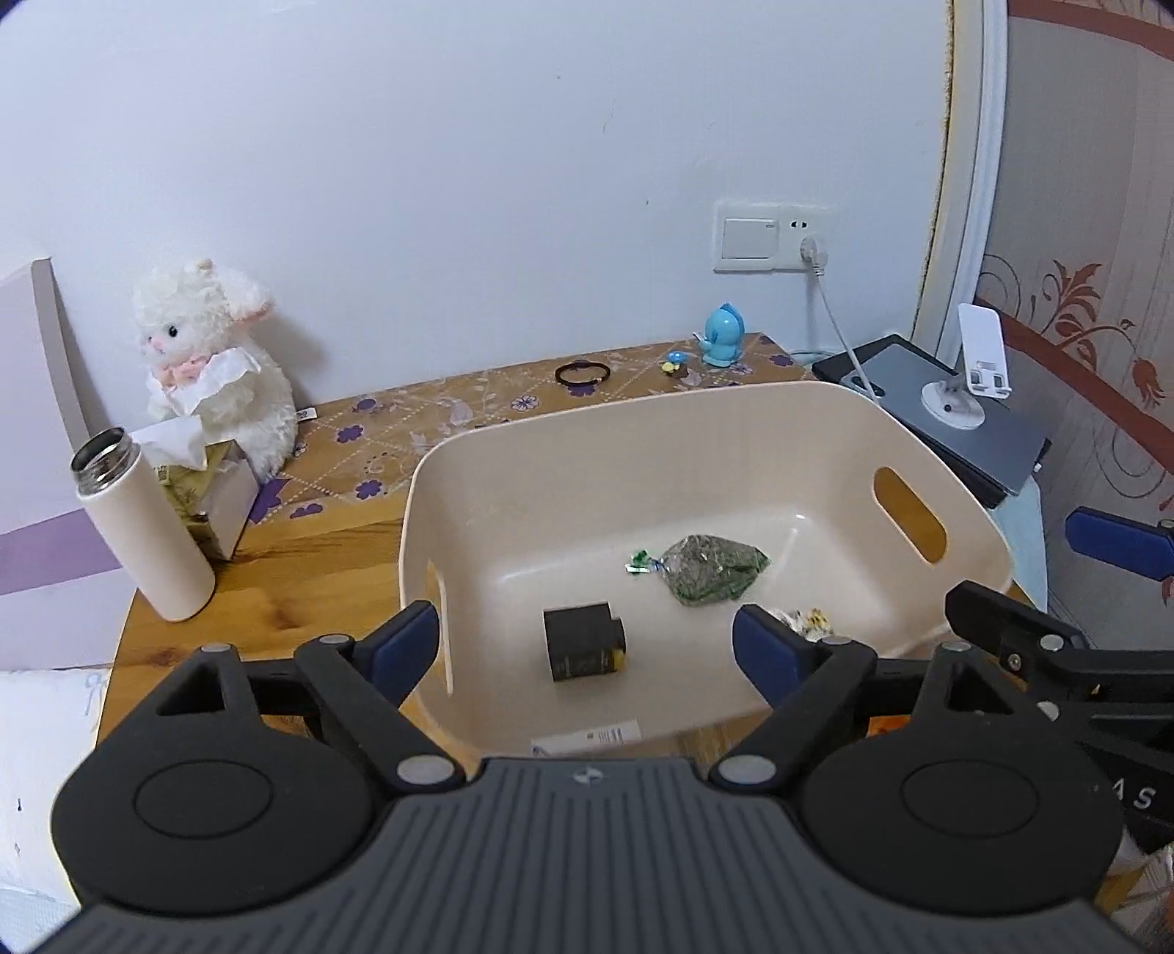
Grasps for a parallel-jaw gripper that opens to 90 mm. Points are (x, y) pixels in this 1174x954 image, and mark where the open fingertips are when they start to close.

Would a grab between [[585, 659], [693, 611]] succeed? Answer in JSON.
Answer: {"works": false, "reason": "finger_hits_object"}

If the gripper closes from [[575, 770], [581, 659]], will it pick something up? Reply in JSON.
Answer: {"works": false, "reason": "finger_hits_object"}

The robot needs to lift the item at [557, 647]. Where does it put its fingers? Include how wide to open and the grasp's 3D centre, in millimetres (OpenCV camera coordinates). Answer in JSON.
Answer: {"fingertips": [[526, 680], [638, 627]], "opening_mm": 78, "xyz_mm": [-4, 107, 323]}

